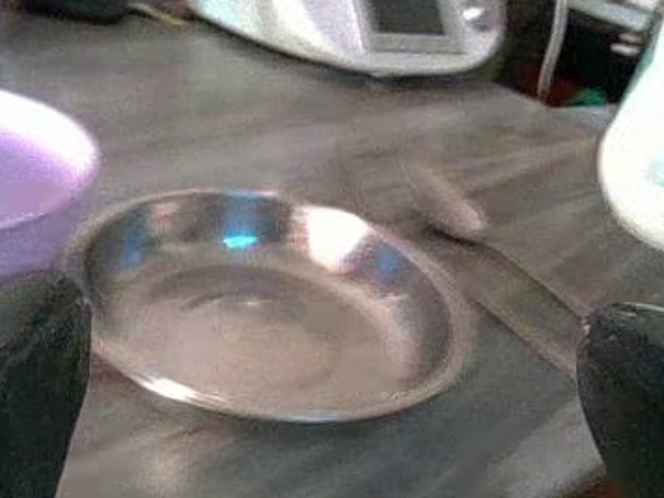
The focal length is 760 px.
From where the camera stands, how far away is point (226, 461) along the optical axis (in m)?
0.244

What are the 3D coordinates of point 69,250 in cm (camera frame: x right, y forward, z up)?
(-9.9, 27.9, -0.1)

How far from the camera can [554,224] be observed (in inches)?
19.08

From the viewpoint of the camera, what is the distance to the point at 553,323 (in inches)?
14.72

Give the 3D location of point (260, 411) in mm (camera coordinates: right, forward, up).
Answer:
(-22, 233, -51)

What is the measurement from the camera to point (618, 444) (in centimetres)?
9.3

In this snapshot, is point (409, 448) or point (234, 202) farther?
point (234, 202)

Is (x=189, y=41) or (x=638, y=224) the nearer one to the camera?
(x=638, y=224)

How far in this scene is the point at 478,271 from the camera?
40.3 centimetres

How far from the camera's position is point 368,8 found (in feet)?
2.176

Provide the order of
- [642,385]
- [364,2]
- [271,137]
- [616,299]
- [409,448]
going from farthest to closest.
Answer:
[364,2] → [271,137] → [616,299] → [409,448] → [642,385]

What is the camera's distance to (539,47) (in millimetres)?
963

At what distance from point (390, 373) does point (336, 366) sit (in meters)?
0.021

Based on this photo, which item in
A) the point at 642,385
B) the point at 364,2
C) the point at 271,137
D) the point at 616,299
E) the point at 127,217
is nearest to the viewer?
the point at 642,385

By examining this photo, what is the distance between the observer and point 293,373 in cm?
29.0

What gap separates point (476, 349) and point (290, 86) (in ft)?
1.168

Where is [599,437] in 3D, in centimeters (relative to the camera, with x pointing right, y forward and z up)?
(3.4, 9.7, -2.4)

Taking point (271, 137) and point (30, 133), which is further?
point (271, 137)

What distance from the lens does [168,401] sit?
0.258 m

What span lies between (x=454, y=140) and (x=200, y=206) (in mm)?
304

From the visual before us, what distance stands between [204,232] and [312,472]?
13.2 cm

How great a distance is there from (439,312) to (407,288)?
0.076ft

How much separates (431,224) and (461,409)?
0.157m
